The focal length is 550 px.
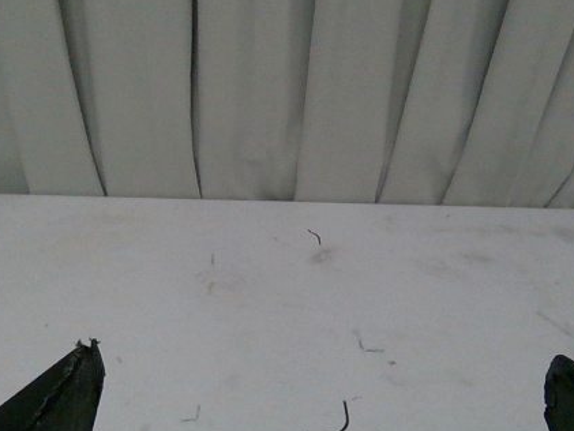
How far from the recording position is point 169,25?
561mm

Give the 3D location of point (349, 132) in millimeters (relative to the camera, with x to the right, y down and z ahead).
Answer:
(72, -94, 633)

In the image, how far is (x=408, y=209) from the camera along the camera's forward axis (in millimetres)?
706

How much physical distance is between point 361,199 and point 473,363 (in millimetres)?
281

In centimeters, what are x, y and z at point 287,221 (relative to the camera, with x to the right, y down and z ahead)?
(0.0, 0.8, 65.9)

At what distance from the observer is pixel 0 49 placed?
563 mm

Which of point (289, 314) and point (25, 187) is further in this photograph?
point (25, 187)

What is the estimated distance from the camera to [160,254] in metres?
0.58

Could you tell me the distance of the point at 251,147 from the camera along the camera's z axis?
649 mm

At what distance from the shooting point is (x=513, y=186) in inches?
27.32

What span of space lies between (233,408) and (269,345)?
0.247ft

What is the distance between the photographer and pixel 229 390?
1.380 feet

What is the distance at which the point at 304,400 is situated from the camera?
0.42 meters

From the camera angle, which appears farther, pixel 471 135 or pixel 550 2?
pixel 471 135

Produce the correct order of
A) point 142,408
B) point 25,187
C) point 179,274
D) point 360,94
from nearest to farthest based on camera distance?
point 142,408
point 179,274
point 360,94
point 25,187

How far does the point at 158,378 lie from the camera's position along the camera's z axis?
0.43 metres

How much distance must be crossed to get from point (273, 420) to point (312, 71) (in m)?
0.36

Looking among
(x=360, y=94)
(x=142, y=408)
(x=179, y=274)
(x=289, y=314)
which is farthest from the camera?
(x=360, y=94)

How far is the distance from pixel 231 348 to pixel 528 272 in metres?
0.34

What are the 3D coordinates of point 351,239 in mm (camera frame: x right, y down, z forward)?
(74, 28, 633)

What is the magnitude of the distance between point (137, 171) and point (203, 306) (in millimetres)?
235

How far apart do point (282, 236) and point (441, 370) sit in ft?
0.80

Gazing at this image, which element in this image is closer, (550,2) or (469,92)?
(550,2)
